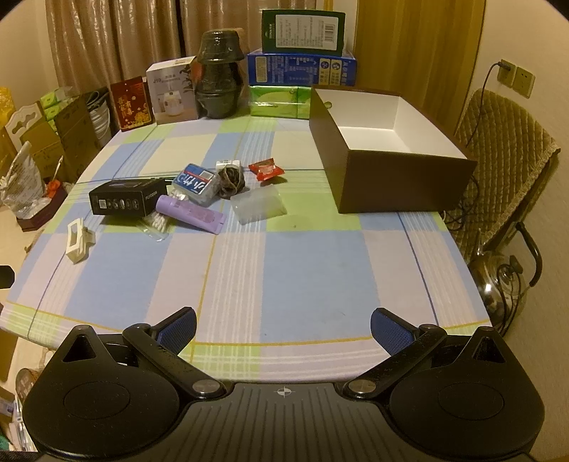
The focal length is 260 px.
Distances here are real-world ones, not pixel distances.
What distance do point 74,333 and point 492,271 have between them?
2.569ft

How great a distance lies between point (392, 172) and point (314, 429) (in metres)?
0.391

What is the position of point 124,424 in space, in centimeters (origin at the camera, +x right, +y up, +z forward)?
(-3.3, -3.7, 3.8)

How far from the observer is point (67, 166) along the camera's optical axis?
3.138ft

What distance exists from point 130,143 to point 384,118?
70.9 centimetres

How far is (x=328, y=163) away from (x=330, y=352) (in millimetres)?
335

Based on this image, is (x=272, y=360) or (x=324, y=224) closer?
(x=272, y=360)

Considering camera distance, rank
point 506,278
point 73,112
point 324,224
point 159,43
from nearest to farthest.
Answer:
point 324,224 → point 506,278 → point 73,112 → point 159,43

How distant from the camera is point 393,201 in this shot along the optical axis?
1.358 ft

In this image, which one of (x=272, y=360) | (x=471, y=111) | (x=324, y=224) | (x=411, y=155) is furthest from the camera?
(x=471, y=111)

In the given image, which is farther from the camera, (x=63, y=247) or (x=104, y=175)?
(x=104, y=175)

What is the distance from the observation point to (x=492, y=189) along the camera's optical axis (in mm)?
655

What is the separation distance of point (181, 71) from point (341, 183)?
21.88 inches

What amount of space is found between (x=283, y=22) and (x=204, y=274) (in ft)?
2.002

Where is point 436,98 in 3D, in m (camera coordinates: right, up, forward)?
(0.591, 0.571, 0.790)

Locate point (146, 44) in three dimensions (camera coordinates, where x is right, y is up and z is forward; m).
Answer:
(-0.859, 1.272, 1.143)

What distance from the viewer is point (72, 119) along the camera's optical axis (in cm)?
93.8

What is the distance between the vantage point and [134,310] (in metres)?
0.302

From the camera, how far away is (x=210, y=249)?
37.5 centimetres

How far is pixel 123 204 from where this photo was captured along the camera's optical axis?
0.377 metres

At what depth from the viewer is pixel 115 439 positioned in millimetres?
33

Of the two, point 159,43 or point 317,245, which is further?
point 159,43

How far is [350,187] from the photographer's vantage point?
388 millimetres
